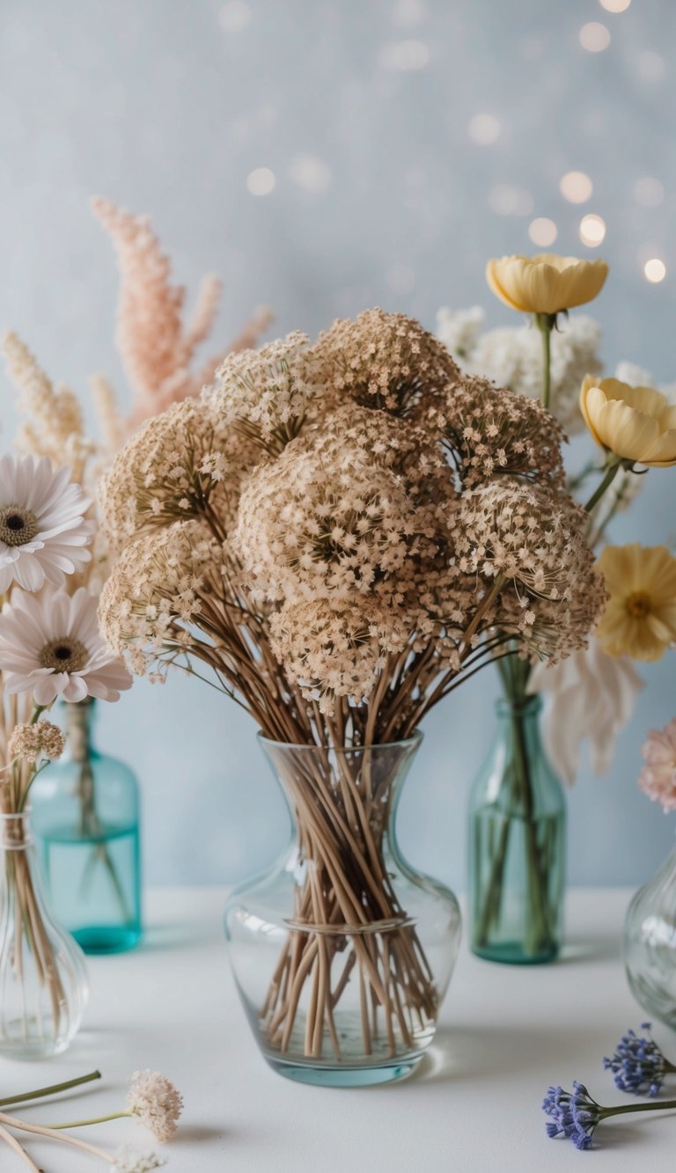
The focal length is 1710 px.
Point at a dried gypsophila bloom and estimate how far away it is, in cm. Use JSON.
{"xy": [326, 528], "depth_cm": 87.2}
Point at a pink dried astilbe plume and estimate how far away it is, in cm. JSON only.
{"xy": [160, 317], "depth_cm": 120.8}
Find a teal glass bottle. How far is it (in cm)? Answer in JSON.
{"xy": [518, 844], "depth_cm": 122.4}
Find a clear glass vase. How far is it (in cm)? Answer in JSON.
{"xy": [341, 925], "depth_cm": 99.1}
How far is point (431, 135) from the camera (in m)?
1.323
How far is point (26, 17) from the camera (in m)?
1.321
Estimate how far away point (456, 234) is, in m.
1.333
